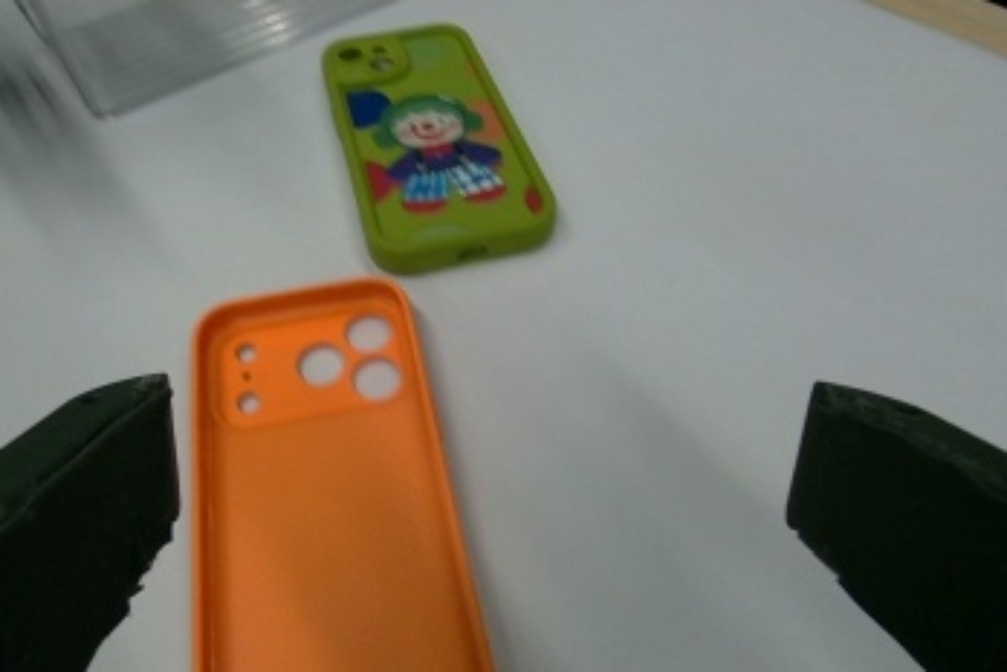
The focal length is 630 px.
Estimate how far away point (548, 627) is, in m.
0.170
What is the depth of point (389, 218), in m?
0.244
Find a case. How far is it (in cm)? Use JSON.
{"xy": [328, 490], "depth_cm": 19.2}
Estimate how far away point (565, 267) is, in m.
0.240
